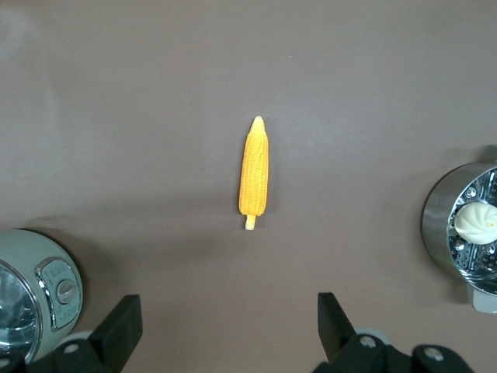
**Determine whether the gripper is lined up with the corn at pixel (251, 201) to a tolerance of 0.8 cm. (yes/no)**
no

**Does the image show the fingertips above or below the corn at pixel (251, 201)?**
Below.

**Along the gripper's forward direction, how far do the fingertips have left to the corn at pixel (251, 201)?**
Roughly 0.386 m.

